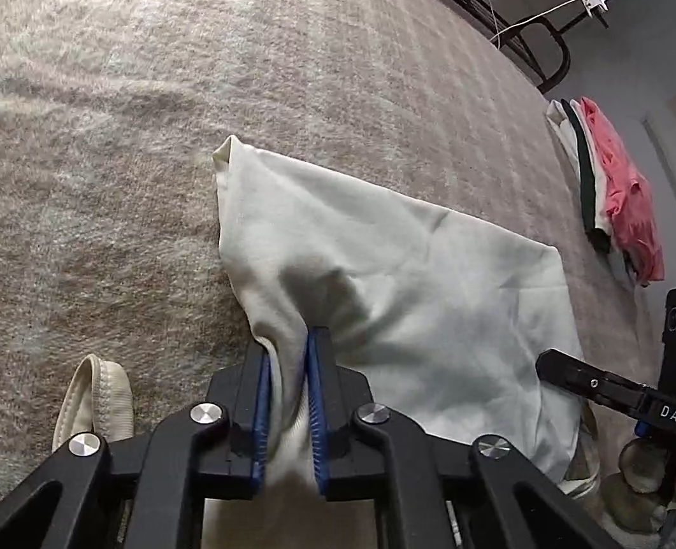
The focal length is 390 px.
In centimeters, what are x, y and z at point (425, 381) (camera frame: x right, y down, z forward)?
(3.7, 4.5, 15.7)

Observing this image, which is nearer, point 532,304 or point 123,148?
point 123,148

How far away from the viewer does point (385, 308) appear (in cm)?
15.0

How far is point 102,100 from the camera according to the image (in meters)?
0.122

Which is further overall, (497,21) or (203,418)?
(497,21)

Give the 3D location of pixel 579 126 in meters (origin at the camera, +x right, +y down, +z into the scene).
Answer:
(0.335, -0.186, 0.427)

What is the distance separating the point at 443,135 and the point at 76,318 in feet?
0.797

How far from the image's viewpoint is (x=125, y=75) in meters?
0.131

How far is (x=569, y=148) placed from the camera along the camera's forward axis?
0.449 meters

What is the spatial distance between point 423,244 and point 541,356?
0.110 m

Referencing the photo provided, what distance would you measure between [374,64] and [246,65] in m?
0.103

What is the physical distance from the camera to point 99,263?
10.8 centimetres

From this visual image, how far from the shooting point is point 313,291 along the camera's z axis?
0.137 m

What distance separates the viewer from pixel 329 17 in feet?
0.754

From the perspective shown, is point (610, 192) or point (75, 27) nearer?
point (75, 27)

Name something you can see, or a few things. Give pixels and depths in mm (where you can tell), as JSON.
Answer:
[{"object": "beige fuzzy blanket", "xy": [29, 122], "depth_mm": 102}, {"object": "black metal rack", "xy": [498, 24]}, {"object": "small cream-white garment", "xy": [386, 281], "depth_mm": 155}, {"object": "ribbed strap", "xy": [93, 402], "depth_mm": 89}]

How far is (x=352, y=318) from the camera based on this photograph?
0.143m

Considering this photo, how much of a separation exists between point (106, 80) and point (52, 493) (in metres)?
0.150
